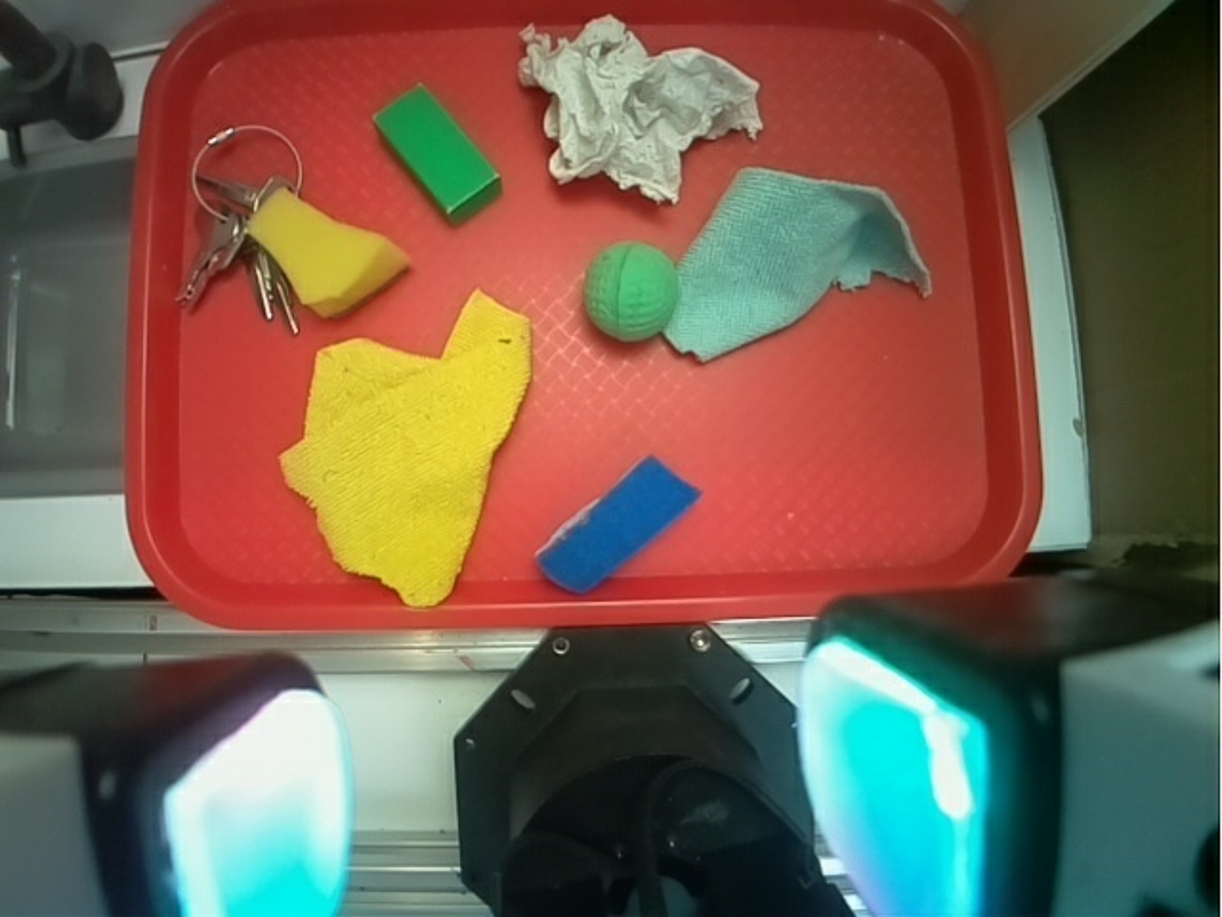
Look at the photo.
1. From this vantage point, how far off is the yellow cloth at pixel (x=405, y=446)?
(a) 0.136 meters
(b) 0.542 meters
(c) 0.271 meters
(c)
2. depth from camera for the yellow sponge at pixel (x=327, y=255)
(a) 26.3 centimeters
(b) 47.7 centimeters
(a)
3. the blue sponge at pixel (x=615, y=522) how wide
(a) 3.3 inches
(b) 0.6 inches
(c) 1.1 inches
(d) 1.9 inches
(c)
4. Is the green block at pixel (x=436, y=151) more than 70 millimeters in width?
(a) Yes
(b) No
(b)
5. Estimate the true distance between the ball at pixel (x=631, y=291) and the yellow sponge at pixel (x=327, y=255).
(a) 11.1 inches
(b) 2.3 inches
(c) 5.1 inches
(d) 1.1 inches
(c)
